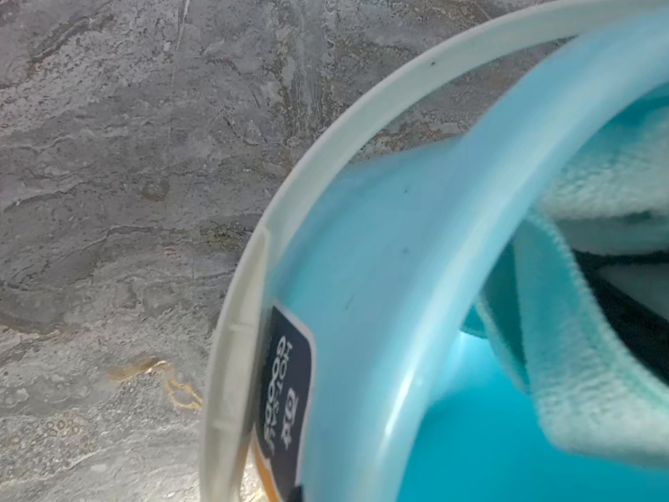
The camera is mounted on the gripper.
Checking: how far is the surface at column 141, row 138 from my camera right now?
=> Relative to the camera, the surface at column 141, row 138 sits at a depth of 25.1 centimeters.
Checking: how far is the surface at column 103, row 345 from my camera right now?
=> Relative to the camera, the surface at column 103, row 345 sits at a depth of 23.9 centimeters.
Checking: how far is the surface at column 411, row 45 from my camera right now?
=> Relative to the camera, the surface at column 411, row 45 sits at a depth of 30.4 centimeters.
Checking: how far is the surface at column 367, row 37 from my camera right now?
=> Relative to the camera, the surface at column 367, row 37 sits at a depth of 29.5 centimeters.
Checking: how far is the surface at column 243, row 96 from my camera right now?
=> Relative to the camera, the surface at column 243, row 96 sits at a depth of 26.8 centimeters.
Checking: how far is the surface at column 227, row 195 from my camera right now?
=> Relative to the camera, the surface at column 227, row 195 sits at a depth of 26.2 centimeters.
